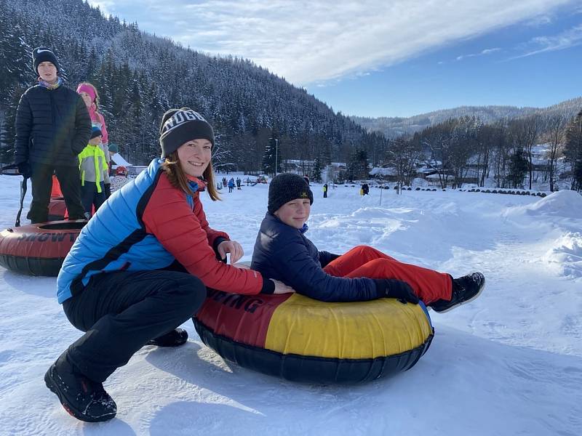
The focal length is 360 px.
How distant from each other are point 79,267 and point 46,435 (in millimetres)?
774

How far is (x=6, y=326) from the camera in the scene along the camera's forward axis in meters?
2.70

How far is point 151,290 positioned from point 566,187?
5758 centimetres

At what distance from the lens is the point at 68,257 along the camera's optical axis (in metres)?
1.98

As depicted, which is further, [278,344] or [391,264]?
[391,264]

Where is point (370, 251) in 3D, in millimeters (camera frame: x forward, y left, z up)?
(2930, -646, -269)

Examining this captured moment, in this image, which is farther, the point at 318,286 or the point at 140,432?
the point at 318,286

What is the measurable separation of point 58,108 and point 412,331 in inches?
189

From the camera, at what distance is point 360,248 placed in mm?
2961

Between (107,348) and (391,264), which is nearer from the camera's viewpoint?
(107,348)

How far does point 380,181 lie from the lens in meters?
56.5

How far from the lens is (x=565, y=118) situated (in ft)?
237

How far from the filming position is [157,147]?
52.3 metres

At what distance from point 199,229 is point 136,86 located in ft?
213

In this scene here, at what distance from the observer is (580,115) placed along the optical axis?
152 ft

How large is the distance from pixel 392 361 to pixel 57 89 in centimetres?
494

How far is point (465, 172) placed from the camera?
61938 mm

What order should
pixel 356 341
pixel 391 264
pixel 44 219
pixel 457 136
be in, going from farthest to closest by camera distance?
pixel 457 136 → pixel 44 219 → pixel 391 264 → pixel 356 341

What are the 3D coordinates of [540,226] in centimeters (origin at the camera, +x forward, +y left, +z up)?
(977, -676, -23)

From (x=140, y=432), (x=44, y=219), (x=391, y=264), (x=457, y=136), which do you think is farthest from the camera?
(x=457, y=136)

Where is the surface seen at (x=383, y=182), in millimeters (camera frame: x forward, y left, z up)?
(53844, -13720, 5260)

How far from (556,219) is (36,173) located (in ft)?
42.1

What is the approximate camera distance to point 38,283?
3752mm
